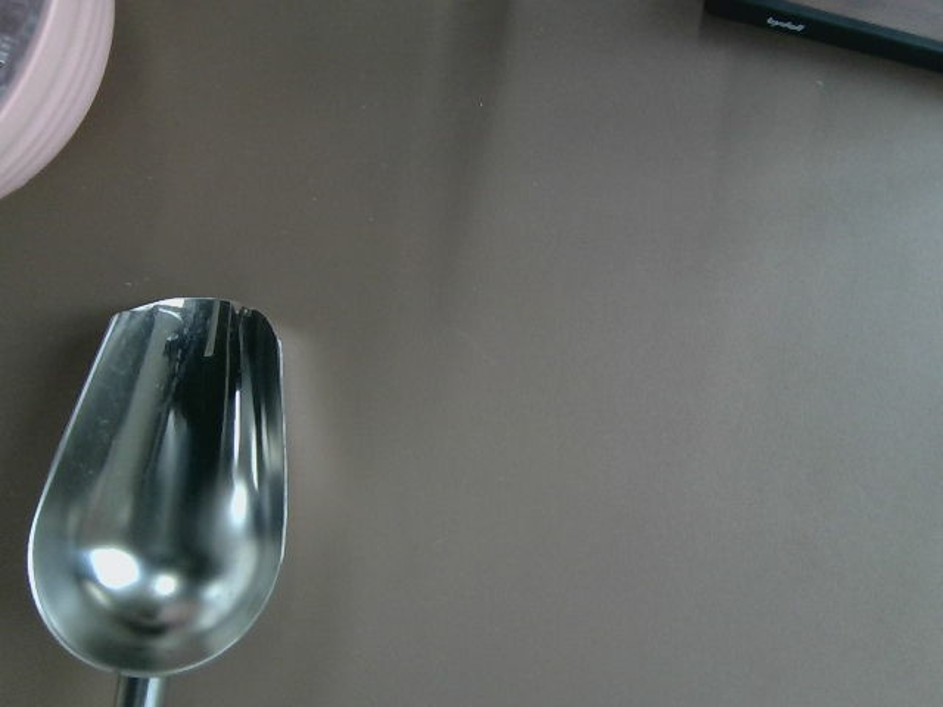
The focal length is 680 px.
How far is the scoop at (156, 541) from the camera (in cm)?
25.9
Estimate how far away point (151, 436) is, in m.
0.27
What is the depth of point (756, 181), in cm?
29.9
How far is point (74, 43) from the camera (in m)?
0.22
